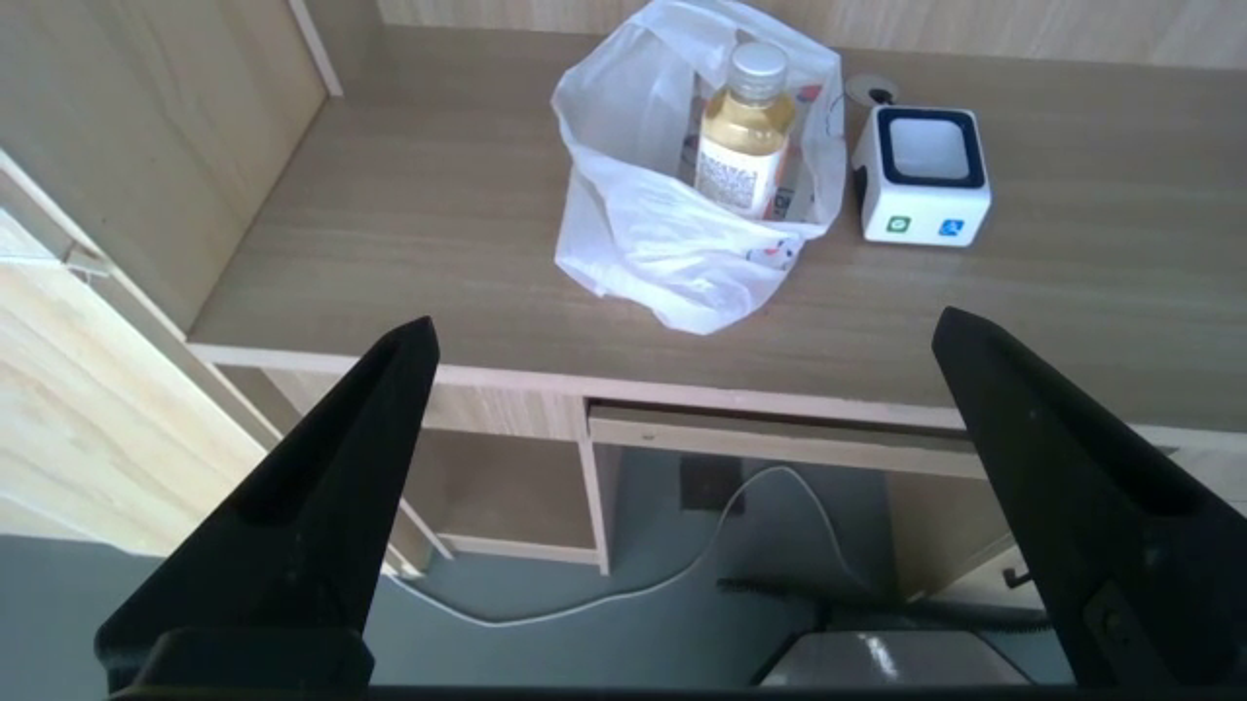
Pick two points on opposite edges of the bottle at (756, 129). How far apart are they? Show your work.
Actual span ≈ 5.9 cm
Edges: (705, 116), (788, 138)
Span in the image = √((788 - 705)² + (138 - 116)²) = 86 px
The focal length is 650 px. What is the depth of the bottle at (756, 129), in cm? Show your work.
Distance = focal length × actual span / span in the image = 650 × 5.9 / 86 = 44.6 cm
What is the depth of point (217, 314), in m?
0.518
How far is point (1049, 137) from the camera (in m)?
0.643
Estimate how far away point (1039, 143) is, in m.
0.638
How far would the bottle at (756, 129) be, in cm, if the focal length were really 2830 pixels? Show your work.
Distance = focal length × actual span / span in the image = 2830 × 5.9 / 86 = 194.2 cm
